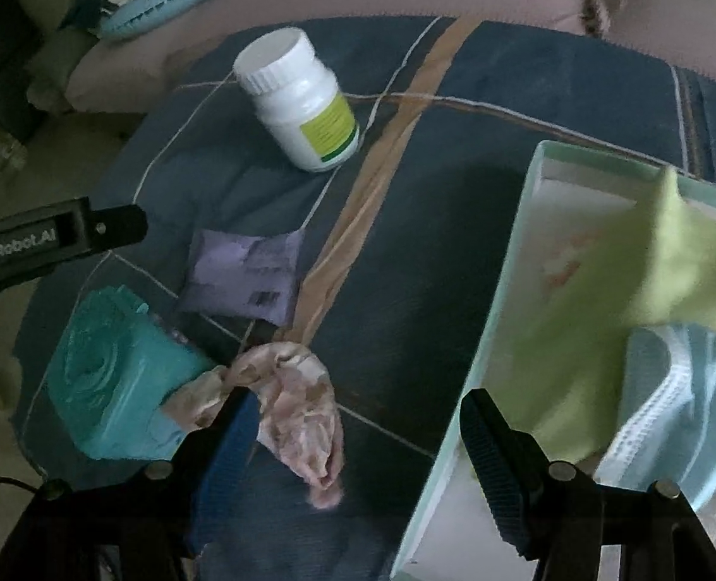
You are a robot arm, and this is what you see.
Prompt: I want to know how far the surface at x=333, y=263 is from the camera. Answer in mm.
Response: Around 237 millimetres.

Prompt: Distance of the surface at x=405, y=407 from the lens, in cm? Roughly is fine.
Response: Around 19 centimetres.

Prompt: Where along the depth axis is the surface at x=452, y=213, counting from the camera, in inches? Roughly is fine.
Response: Around 9 inches.

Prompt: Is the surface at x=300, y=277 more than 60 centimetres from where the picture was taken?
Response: No.

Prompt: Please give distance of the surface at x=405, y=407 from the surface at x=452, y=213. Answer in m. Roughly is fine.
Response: Around 0.11 metres.

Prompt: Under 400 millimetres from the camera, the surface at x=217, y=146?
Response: Yes.

